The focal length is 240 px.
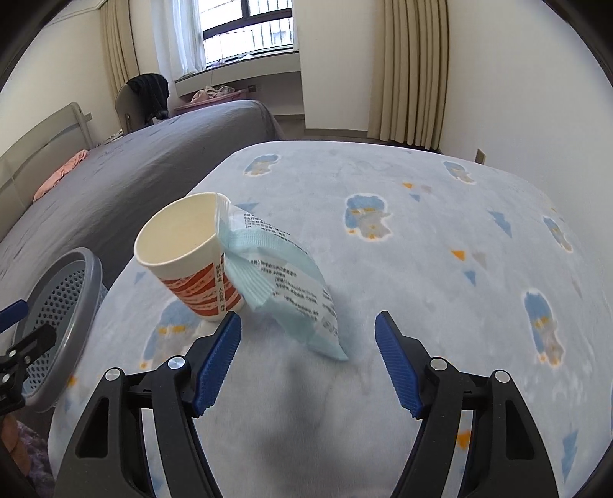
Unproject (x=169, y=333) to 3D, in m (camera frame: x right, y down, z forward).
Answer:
(-0.117, 0.060, 0.167)

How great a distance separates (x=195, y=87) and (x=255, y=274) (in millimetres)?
2611

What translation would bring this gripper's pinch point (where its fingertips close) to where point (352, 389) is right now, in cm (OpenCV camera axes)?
(2.7, 4.6, 0.5)

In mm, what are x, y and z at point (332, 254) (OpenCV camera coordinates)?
(23, -6, 216)

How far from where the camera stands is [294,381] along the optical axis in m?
0.14

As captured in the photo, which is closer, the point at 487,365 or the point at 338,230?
the point at 487,365

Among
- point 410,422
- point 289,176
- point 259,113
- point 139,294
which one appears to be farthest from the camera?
point 259,113

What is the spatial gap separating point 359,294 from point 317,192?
15.7 centimetres

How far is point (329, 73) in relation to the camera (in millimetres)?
1308

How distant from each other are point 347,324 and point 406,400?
100mm

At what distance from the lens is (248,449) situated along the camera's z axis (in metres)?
0.11

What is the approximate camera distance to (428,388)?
0.06 meters

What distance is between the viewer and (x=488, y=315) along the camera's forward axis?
15.5 centimetres

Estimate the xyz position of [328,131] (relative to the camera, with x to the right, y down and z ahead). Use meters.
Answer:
(0.166, -1.044, 1.674)

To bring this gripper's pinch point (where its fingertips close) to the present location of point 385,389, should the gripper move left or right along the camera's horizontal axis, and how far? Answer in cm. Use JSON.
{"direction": "right", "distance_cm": 4.9}

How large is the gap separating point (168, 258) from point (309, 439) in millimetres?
153

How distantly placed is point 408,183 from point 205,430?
35.7cm

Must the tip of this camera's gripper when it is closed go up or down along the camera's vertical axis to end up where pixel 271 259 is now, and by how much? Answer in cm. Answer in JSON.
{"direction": "up", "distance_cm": 3.8}

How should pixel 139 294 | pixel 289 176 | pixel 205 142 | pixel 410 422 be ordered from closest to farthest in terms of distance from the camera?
pixel 410 422 < pixel 139 294 < pixel 289 176 < pixel 205 142

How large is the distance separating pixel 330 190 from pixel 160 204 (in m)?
0.46

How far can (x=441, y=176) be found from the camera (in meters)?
0.32

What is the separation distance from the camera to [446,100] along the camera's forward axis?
110.9 centimetres

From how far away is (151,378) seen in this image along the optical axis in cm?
6.5

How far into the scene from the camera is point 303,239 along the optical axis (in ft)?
0.76

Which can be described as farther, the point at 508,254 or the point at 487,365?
the point at 508,254

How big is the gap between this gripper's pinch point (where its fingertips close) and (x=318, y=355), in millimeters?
36

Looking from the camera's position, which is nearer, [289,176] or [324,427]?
[324,427]
